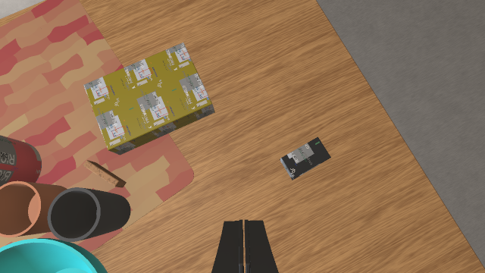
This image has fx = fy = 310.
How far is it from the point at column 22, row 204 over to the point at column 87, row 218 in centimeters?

8.9

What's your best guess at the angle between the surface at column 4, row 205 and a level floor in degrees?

90

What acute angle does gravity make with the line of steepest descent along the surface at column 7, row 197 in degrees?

0

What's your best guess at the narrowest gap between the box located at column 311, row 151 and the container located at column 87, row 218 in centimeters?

20.7

